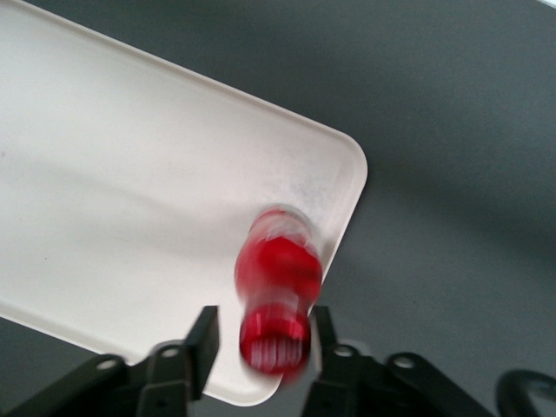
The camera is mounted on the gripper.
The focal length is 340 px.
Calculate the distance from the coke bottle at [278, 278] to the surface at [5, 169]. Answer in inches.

11.4 in

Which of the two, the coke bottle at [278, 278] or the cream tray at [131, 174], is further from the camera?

the cream tray

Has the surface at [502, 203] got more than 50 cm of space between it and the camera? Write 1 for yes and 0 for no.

0

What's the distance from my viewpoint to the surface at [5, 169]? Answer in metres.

0.298 m

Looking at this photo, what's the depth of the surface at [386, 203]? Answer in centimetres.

30.6 cm

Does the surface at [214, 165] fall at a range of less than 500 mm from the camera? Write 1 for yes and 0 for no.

1

